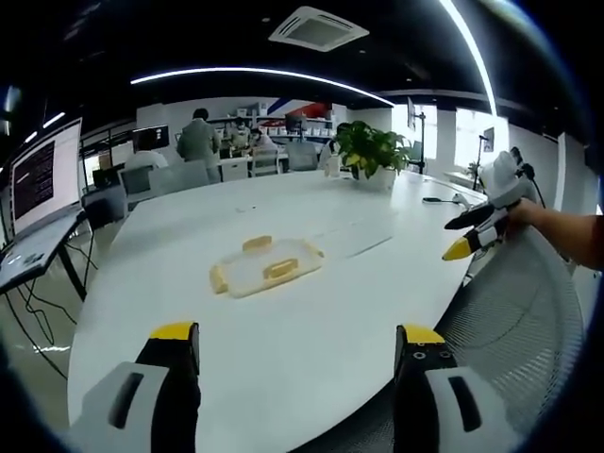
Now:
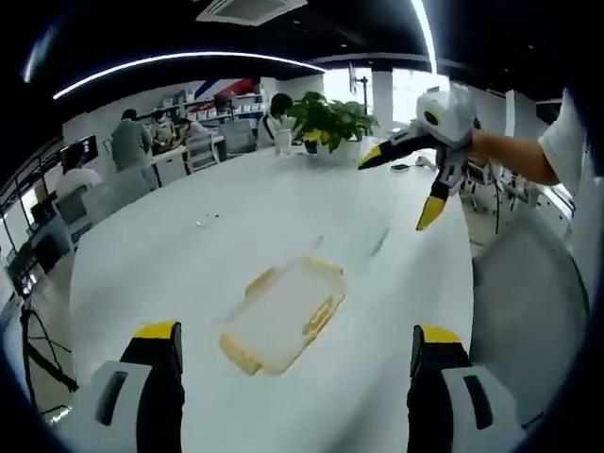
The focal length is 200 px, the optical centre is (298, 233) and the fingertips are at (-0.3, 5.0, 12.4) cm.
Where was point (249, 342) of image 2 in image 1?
[229, 275]
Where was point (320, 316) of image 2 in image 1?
[281, 269]
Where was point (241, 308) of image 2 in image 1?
[237, 257]
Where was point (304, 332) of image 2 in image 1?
[264, 276]
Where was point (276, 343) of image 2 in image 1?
[246, 280]
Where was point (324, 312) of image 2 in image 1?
[286, 267]
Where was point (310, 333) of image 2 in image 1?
[270, 279]
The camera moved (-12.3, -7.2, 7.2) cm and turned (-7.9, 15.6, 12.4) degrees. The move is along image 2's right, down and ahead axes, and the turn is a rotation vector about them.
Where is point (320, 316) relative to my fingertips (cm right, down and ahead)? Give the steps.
Same point in image 1: (281, 269)
Lens distortion: small
With the camera's turn undone = (281, 269) rotated by (7.9, -15.6, -12.4) degrees = (230, 251)
Shift in x = 230 - 320 = -90 px
Pixels from centre = 230 - 298 = -68 px
Depth = (focal length * move right - pixels from centre * move ahead) / shift = (200 * (-12.3) - (-68) * 7.2) / (-90) = (-2460 - (-489.6)) / (-90) = -1970.4 / (-90) = 21.9 cm
Right of the camera ≈ 2.5 cm
Down from the camera ≈ 9.7 cm
Offset = (right, down, depth) - fingertips = (2.5, 9.7, 21.9) - (-0.3, 5.0, 12.4) = (2.8, 4.7, 9.5) cm
Would closing now pinch that exact spot? no
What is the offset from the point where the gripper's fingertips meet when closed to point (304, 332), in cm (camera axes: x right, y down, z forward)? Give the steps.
Same point in image 1: (264, 276)
Lens distortion: small
With the camera's turn undone = (264, 276) rotated by (7.9, -15.6, -12.4) degrees = (214, 263)
Shift in x = 214 - 304 = -90 px
Pixels from centre = 214 - 298 = -84 px
Depth = (focal length * move right - pixels from centre * move ahead) / shift = (200 * (-12.3) - (-84) * 7.2) / (-90) = (-2460 - (-604.8)) / (-90) = -1855.2 / (-90) = 20.6 cm
Right of the camera ≈ 0.6 cm
Down from the camera ≈ 11.1 cm
Offset = (right, down, depth) - fingertips = (0.6, 11.1, 20.6) - (-0.3, 5.0, 12.4) = (0.9, 6.1, 8.2) cm
Would closing now pinch that exact spot? no
